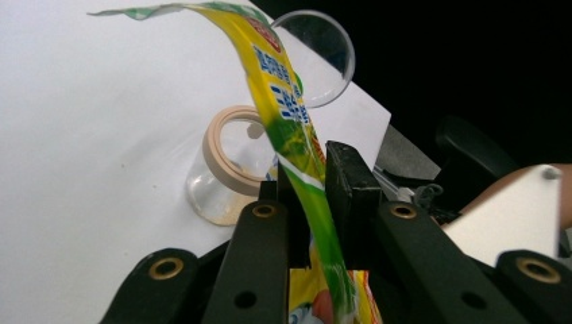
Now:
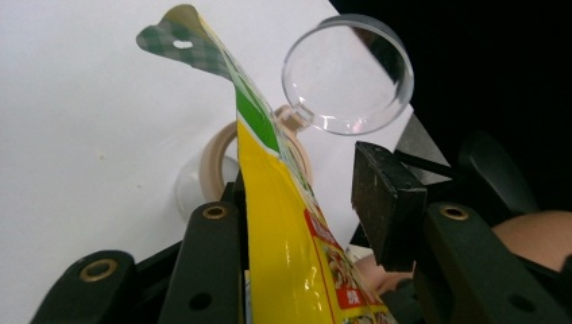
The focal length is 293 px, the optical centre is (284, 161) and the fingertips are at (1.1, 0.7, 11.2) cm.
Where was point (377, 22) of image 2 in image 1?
[320, 11]
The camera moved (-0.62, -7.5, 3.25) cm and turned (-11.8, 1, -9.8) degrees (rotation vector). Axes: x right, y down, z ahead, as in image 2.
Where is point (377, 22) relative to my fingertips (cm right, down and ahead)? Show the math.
Same point in image 1: (320, 11)
Lens distortion: small
Without the rotation = (320, 11) rotated by (11.8, -1, 9.8) degrees = (354, -65)
Shift in y = -65 - 22 = -87 px
Pixels from centre = -65 - 161 = -226 px
Depth = (focal length × move down - pixels from centre × move ahead) / shift = (293 × (-7.5) - (-226) × 3.25) / (-87) = (-2197.5 - (-734.5)) / (-87) = -1463 / (-87) = 16.8 cm
Right of the camera = (x - centre x) × depth / focal length = (377 - 284) × 16.8 / 293 = 5.3 cm
Down from the camera = (y - centre y) × depth / focal length = (22 - 161) × 16.8 / 293 = -8.0 cm
From the fingertips = (right, down, depth) - fingertips = (5.3, -8.0, 16.8) - (1.1, 0.7, 11.2) = (4.2, -8.7, 5.6) cm
Would closing now pinch that exact spot? no
